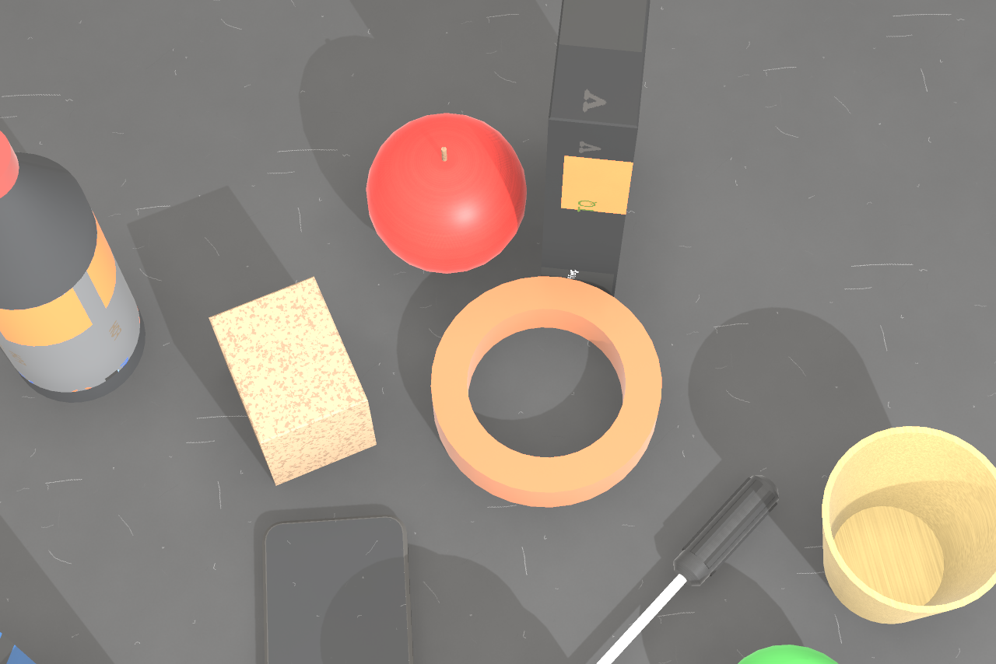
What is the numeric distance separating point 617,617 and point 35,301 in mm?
303

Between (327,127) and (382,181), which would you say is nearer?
(382,181)

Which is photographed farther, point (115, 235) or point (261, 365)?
point (115, 235)

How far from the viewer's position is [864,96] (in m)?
0.967

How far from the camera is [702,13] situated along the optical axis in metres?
0.986

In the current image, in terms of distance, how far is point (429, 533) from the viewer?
2.883 feet

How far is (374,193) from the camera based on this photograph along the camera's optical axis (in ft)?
2.910

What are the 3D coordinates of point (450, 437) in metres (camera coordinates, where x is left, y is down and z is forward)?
(0.022, 0.050, 0.872)

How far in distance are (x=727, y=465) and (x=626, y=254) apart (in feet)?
0.397

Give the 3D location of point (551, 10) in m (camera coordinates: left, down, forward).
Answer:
(-0.029, -0.172, 0.987)

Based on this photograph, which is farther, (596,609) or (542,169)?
(542,169)

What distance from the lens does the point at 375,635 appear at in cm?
85.2

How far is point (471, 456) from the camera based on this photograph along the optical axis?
0.868 meters

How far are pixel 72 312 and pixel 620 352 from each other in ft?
0.847

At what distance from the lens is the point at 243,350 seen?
33.26 inches

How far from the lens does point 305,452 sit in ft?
2.830

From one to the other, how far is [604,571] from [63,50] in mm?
400
